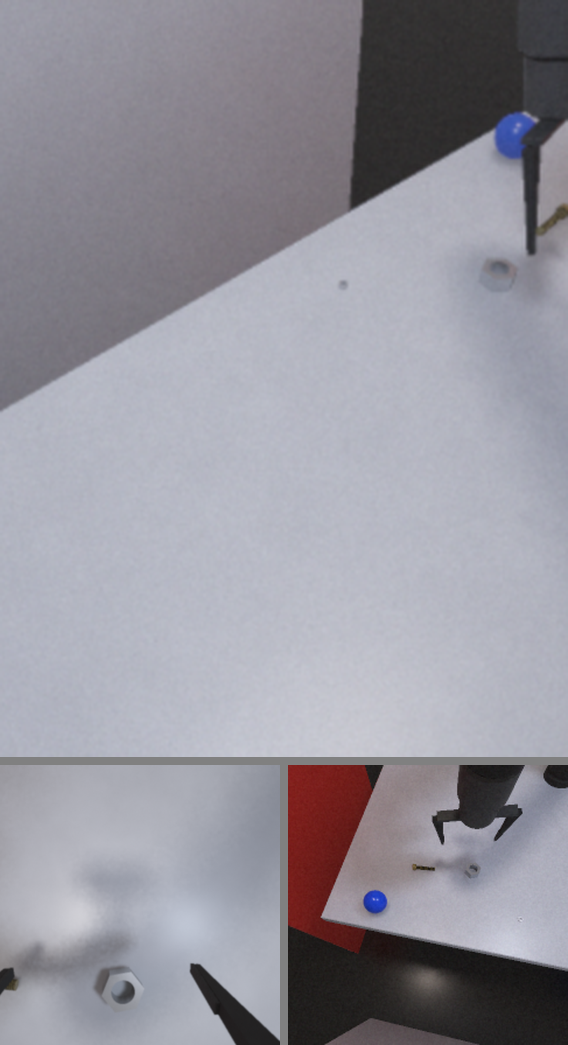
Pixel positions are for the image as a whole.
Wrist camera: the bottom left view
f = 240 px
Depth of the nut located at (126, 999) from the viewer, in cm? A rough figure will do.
That's 21 cm.
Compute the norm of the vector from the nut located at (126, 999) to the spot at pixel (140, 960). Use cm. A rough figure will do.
4 cm
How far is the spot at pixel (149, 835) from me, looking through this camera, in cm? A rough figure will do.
Somewhere near 23 cm.
